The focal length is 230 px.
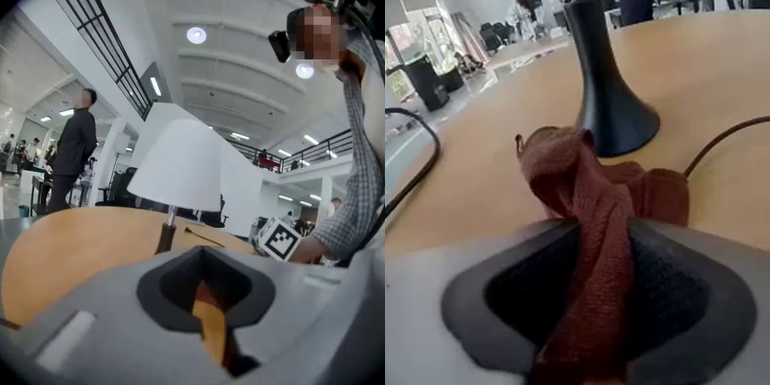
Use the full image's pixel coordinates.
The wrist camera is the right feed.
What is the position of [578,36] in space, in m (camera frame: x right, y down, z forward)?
(-0.002, -0.129, 0.161)

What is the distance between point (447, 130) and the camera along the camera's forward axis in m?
0.38

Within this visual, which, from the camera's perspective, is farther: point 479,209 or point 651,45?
point 651,45

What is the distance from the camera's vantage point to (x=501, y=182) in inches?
9.02

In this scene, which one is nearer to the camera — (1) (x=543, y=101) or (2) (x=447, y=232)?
(2) (x=447, y=232)

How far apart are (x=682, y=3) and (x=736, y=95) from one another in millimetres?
2627

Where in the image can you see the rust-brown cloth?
(597, 226)

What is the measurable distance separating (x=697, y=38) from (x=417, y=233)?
0.54 meters

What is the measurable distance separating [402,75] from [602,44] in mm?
4959

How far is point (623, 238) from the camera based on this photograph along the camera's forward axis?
0.10m

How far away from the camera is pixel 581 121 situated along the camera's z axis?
22.3 cm

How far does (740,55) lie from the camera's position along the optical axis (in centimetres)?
24.4

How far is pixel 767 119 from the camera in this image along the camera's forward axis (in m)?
0.15

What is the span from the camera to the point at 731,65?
0.23 metres

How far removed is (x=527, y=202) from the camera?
7.87 inches

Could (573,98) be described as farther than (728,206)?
Yes

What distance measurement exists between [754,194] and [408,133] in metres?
3.72

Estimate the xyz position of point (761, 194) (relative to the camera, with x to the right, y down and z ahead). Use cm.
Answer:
(11.7, 1.0, 12.4)
